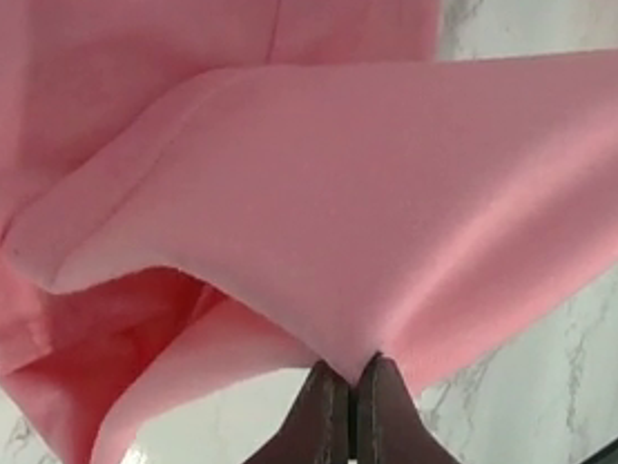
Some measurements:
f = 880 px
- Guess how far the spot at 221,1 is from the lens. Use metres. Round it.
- 0.29 m
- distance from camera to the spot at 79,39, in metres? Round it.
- 0.26 m
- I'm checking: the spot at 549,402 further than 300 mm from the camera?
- yes
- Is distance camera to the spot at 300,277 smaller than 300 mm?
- yes
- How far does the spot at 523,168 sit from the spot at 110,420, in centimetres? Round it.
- 16 cm
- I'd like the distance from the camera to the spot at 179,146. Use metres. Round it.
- 0.25 m
